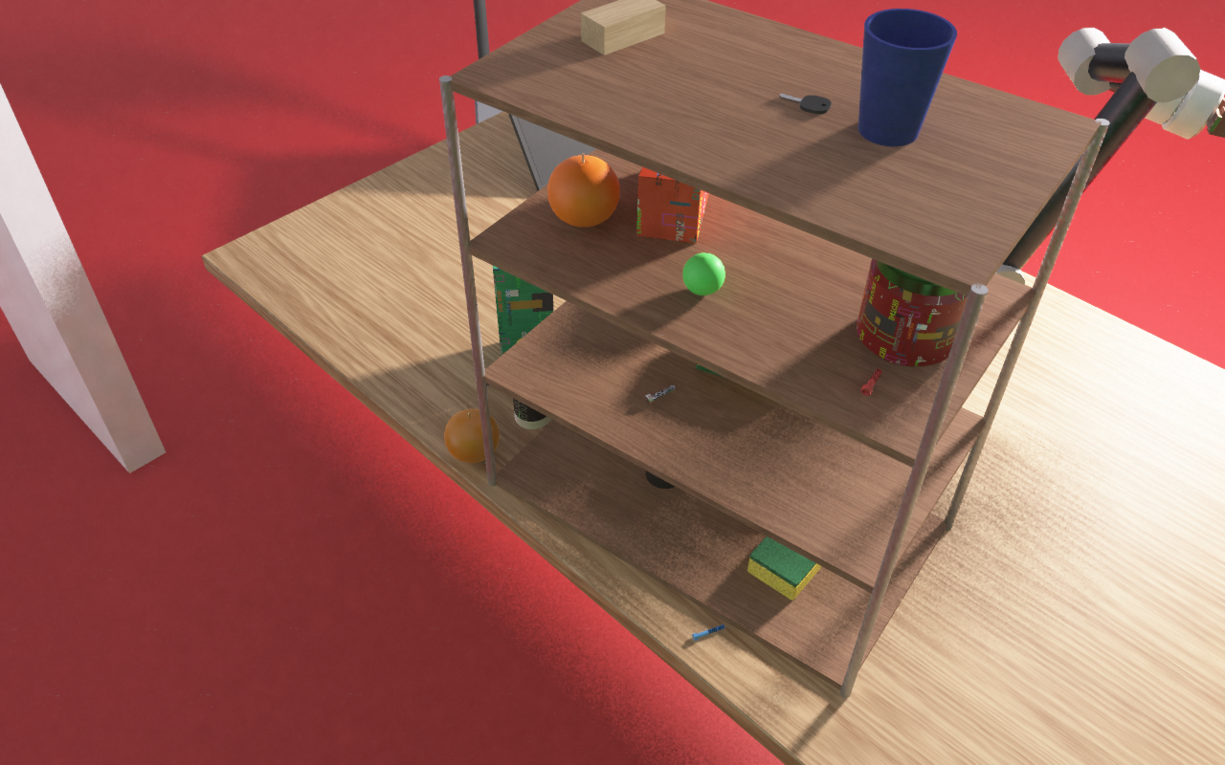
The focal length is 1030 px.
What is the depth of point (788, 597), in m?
1.158
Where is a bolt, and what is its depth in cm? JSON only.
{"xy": [871, 382], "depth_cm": 88.3}
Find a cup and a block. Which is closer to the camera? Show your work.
Cup: at (901, 73), depth ≈ 77.7 cm
Block: at (622, 24), depth ≈ 92.9 cm
Comparison: 77.7 < 92.9
Closer: cup
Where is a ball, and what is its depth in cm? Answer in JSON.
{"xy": [703, 273], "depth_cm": 94.7}
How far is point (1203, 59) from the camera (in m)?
3.550
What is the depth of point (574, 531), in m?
1.237
